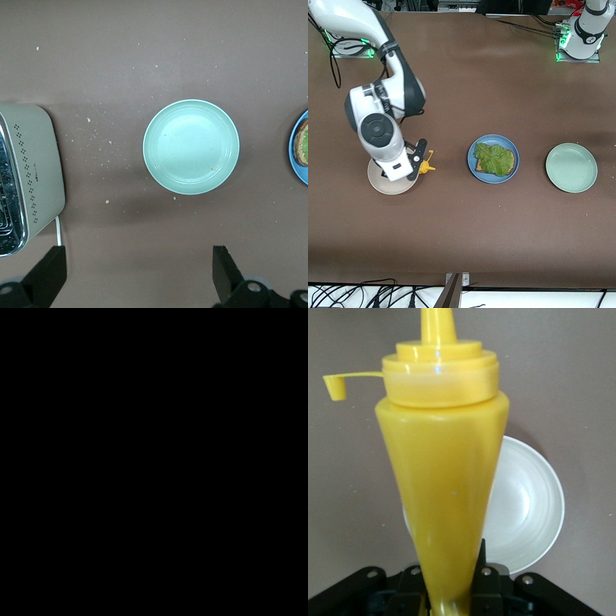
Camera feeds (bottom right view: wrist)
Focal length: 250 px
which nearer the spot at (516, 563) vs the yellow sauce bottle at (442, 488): the yellow sauce bottle at (442, 488)
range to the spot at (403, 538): 35.7 centimetres
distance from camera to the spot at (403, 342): 28.4 centimetres
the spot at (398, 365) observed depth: 7.6 centimetres
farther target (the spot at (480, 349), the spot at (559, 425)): the spot at (559, 425)
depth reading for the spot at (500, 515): 31.7 centimetres
